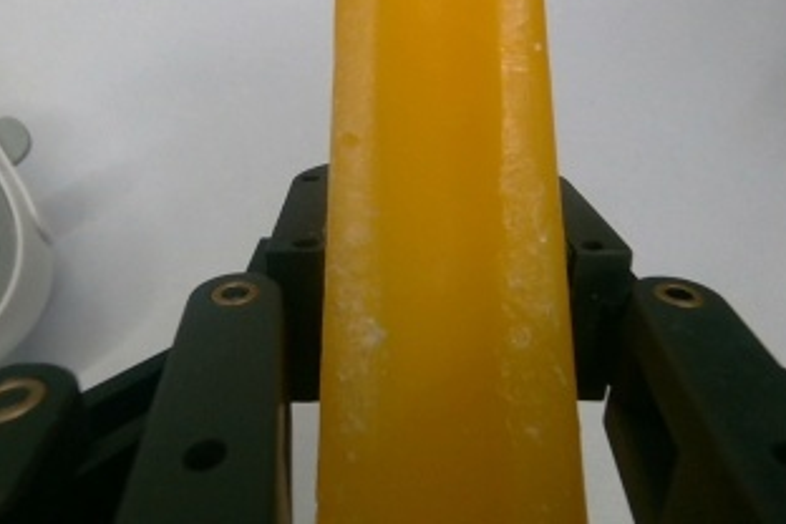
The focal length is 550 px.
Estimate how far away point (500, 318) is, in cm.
7.1
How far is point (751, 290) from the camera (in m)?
0.25
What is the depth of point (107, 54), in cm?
26.0
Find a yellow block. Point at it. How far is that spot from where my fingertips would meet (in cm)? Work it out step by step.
Where the fingertips would meet: pixel (414, 198), depth ≈ 10.8 cm
Yellow block: pixel (447, 376), depth ≈ 6.9 cm
Forward = object depth − fingertip depth = 6.9 − 10.8 = -3.9 cm
Right of the fingertips ≈ 0.2 cm
Down from the fingertips ≈ 2.4 cm
Distance = √(forward² + right² + down²) = √((-3.9)² + 0.2² + 2.4²) = 4.6 cm
